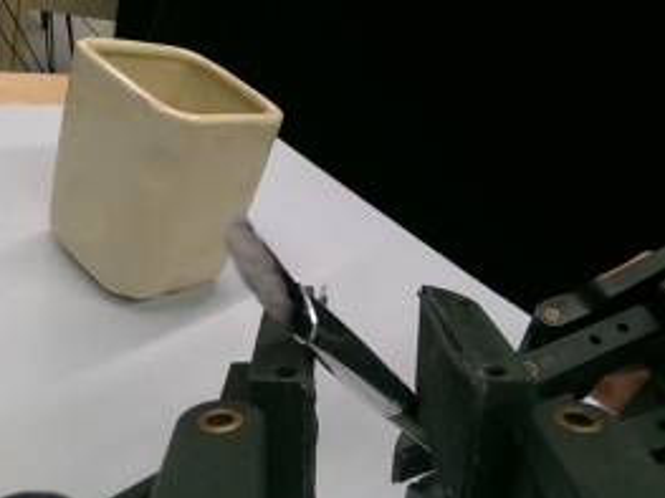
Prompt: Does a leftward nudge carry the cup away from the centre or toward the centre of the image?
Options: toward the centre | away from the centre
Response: away from the centre

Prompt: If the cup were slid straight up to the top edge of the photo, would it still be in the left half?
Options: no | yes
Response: yes

